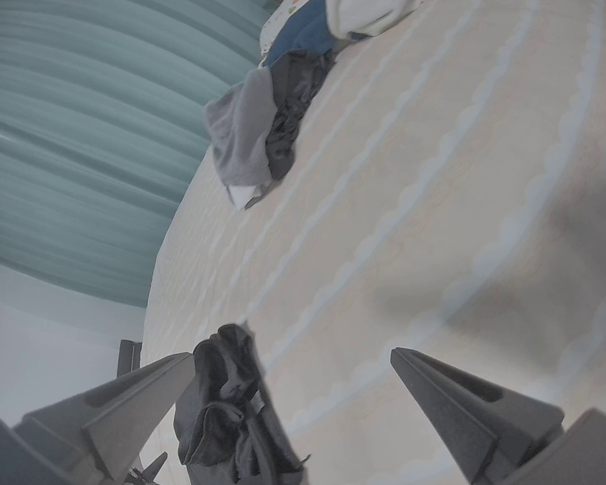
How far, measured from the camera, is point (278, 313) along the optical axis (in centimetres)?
23.8

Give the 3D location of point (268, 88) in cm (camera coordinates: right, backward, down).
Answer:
(-5.2, -30.1, -24.7)

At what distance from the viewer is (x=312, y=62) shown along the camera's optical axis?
0.318 m

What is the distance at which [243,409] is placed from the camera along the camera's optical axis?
0.202 meters

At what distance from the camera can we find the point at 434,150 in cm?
15.7

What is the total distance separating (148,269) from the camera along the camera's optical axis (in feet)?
6.310

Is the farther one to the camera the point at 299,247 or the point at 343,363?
the point at 299,247

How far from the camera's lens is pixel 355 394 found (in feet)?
0.465

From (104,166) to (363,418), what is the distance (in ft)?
6.423

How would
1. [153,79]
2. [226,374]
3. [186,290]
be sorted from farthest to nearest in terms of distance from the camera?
1. [153,79]
2. [186,290]
3. [226,374]

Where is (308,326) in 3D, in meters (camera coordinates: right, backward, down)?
(0.006, -0.200, 0.080)

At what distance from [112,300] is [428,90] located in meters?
3.140

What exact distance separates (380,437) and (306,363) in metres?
0.090

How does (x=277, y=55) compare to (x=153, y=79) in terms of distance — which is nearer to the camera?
(x=277, y=55)

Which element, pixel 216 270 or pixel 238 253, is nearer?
pixel 238 253

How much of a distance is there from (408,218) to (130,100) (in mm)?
1704

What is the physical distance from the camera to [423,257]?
0.143 metres

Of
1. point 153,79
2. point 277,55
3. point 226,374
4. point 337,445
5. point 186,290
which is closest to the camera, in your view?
point 337,445

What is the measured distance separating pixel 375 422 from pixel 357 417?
1.5cm

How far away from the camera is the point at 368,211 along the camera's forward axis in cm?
19.1

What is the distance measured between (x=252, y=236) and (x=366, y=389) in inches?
10.48

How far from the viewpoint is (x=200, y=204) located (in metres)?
0.740

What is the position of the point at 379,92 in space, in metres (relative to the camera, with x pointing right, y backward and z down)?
(0.094, -0.223, -0.178)
